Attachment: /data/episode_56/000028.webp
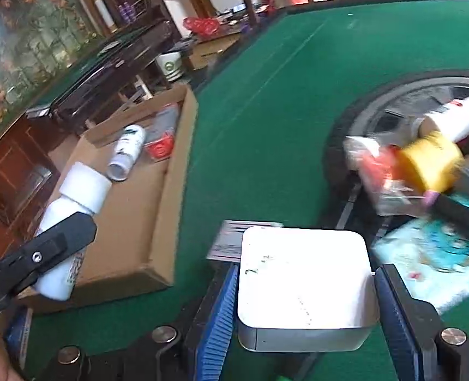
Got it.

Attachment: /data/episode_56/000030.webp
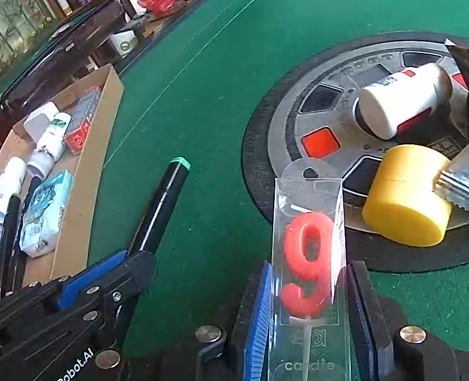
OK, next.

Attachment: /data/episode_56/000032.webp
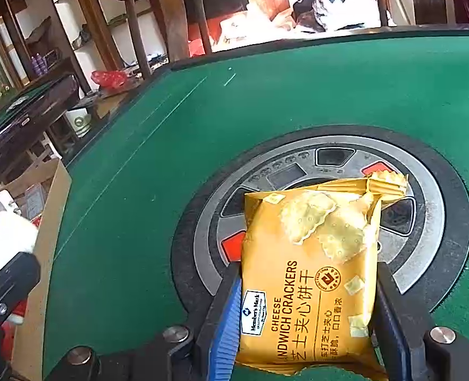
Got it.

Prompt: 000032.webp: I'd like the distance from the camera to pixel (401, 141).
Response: Estimated at 0.27 m.

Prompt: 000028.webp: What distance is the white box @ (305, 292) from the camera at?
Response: It's about 0.11 m away.

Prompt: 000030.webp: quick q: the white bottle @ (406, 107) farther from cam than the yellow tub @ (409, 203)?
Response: yes

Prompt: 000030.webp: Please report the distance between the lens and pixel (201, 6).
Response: Around 0.56 m.

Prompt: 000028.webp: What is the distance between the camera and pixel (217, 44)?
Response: Pixel (217, 44) sits about 2.54 m away.

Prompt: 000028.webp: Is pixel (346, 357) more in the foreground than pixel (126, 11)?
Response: yes

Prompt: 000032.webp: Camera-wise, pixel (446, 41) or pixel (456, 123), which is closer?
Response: Looks like pixel (456, 123).

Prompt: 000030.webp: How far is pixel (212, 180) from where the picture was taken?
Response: Roughly 0.24 m.

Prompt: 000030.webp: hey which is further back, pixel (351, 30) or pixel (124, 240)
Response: It would be pixel (351, 30).

